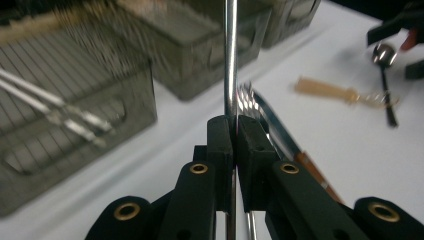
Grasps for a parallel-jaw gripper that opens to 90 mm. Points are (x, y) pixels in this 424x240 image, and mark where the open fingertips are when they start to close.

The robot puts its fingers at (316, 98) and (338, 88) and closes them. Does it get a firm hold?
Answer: No

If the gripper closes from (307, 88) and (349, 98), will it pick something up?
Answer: No

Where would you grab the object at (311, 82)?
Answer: [[328, 80], [328, 107]]

